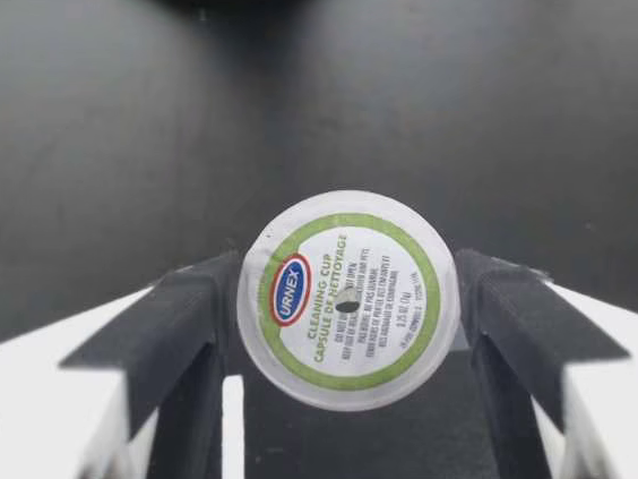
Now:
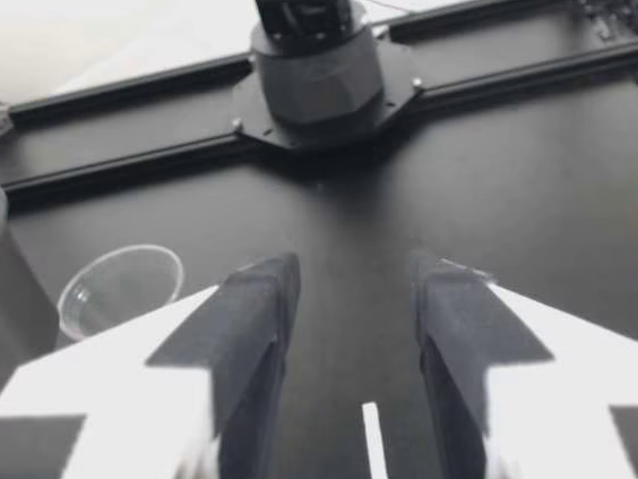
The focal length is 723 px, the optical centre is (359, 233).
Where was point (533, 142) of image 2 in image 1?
[514, 1]
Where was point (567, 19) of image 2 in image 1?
out of view
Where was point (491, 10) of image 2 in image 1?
out of view
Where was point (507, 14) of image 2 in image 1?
out of view
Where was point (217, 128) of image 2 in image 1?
out of view
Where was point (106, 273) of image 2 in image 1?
out of view
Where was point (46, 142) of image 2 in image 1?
out of view
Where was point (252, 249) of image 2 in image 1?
[88, 103]
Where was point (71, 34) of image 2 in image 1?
out of view
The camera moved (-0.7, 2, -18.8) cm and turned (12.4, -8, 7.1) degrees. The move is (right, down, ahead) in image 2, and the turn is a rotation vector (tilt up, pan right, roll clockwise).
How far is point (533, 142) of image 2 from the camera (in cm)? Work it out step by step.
Same point in image 1: (514, 1)
Lens distortion: small
Without the rotation = (514, 1) rotated by (-12.4, 8, -7.1) degrees = (593, 136)
Disparity in x = 593 - 533 = 60 px
Pixels from centre = 593 - 359 = 234 px
Depth = (focal length × move right - pixels from centre × move ahead) / disparity = (723 × (-0.7) - 234 × (-18.8)) / 60 = (-506.1 - (-4399.2)) / 60 = 3893.1 / 60 = 64.9 cm
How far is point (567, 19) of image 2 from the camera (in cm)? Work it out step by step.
Same point in image 1: out of view, so can't triangulate
Depth by eye ≈ 80.1 cm
